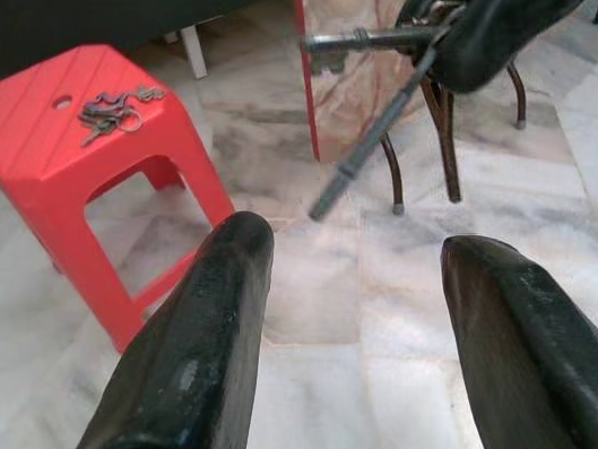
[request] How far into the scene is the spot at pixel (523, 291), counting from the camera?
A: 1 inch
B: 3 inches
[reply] B: 3 inches
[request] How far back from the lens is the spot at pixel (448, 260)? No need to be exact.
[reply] 4 inches
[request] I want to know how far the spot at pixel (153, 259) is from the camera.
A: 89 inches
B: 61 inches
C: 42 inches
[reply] C: 42 inches
